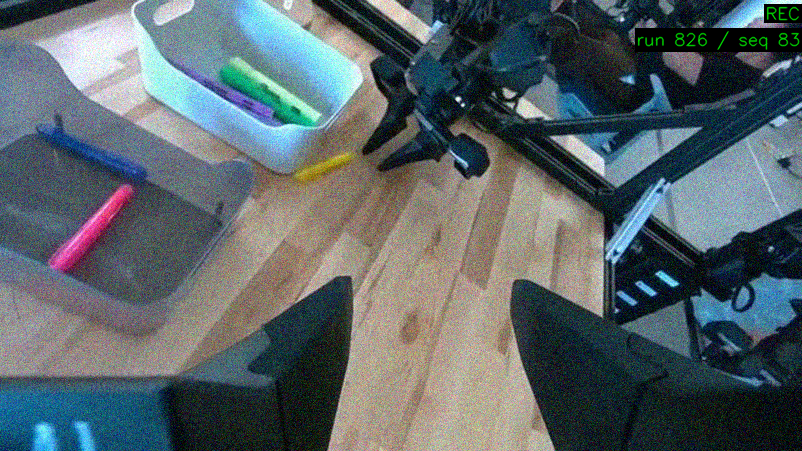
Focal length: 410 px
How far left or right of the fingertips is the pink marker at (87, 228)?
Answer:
Approximately 9.8 in left.
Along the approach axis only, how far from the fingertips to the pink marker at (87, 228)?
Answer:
7.4 in forward.
